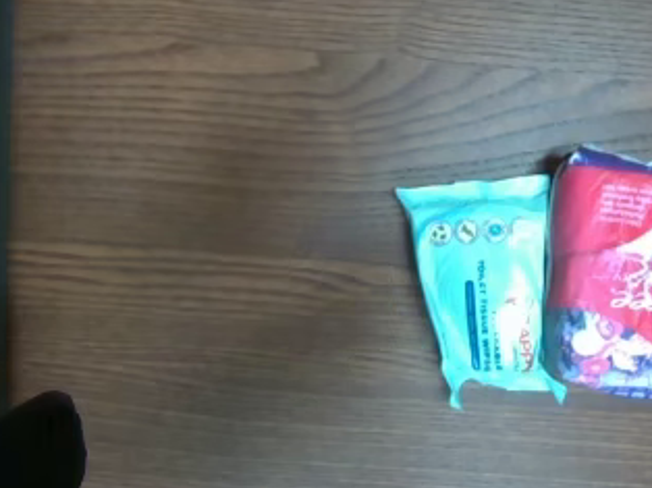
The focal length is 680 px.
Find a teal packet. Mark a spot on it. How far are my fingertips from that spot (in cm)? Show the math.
Where the fingertips would meet: at (418, 433), depth ≈ 9.5 cm
Teal packet: at (478, 221), depth ≈ 37.7 cm
Forward = object depth − fingertip depth = 37.7 − 9.5 = 28.2 cm
Right of the fingertips ≈ 3.1 cm
Down from the fingertips ≈ -1.9 cm
Total distance = √(forward² + right² + down²) = √(28.2² + 3.1² + (-1.9)²) = 28.4 cm
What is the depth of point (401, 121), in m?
0.403
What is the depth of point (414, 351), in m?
0.401
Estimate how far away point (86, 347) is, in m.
0.392
